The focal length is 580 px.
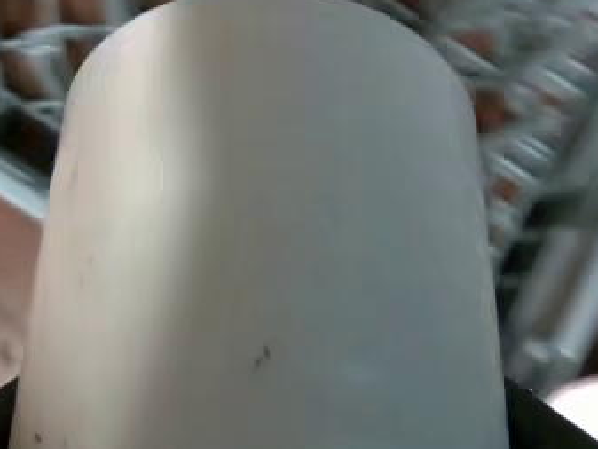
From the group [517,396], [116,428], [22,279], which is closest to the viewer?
[116,428]

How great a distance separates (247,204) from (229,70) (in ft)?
0.066

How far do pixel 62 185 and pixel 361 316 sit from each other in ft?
0.157

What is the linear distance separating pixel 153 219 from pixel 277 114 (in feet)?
0.070

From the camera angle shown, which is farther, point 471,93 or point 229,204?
point 471,93

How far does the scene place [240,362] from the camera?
6.5 centimetres

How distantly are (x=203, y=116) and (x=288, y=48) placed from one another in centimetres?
1.6

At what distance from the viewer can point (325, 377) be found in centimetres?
6.6

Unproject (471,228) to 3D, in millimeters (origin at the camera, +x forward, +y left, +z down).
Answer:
(89, -25, 0)

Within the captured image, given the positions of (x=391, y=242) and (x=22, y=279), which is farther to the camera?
(x=22, y=279)

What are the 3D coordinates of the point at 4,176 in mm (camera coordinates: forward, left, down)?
(222, 119, -19)

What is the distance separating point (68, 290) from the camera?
0.242ft

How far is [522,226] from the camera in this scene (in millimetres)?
353

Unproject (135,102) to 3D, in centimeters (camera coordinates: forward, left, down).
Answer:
(7.9, 2.3, -1.7)

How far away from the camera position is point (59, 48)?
304 mm

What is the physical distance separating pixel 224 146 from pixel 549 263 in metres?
0.275

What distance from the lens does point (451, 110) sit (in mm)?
93

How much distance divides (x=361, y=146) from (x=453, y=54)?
308 mm

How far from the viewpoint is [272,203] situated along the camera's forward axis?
7.2 centimetres

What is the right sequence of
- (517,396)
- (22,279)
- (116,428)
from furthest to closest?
(22,279) → (517,396) → (116,428)

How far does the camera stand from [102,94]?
0.277ft

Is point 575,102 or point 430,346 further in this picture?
point 575,102

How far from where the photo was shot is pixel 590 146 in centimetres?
33.3
